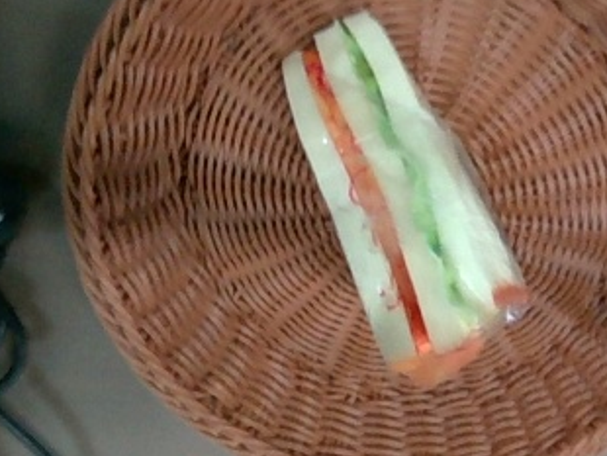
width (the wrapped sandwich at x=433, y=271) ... 5.4 cm
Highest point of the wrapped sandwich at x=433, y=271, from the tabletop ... 13.5 cm
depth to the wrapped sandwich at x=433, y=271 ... 25.8 cm
